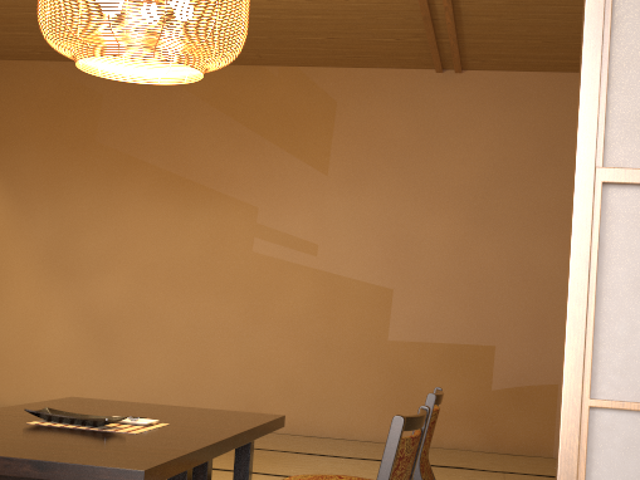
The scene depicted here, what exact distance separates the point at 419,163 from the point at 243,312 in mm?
1552

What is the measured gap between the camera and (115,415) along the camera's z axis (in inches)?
170

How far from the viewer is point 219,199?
7.67 m

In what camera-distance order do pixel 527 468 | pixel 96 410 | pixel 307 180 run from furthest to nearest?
1. pixel 307 180
2. pixel 527 468
3. pixel 96 410

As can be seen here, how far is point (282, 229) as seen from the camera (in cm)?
759

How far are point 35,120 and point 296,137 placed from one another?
190 centimetres

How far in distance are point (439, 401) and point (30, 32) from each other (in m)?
4.20

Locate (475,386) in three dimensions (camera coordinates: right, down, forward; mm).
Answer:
(1016, 957, 7298)

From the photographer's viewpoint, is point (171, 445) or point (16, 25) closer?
point (171, 445)

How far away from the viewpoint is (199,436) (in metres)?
3.79

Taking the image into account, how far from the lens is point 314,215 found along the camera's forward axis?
756cm

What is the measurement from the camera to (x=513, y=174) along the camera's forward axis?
7372mm

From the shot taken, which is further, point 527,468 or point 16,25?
point 16,25

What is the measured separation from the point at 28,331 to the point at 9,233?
2.35 feet

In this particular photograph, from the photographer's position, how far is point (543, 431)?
23.6ft

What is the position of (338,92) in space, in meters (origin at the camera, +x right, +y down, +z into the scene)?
(0.13, -1.00, 7.60)

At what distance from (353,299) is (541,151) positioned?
1.56 metres

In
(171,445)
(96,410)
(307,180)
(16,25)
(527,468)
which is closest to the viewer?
(171,445)

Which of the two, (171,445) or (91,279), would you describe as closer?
(171,445)

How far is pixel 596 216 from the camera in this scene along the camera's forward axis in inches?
57.4

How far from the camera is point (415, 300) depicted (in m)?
7.41

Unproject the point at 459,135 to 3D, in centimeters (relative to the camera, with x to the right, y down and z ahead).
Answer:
(92, -69, 745)

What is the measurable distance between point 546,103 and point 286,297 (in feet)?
7.01
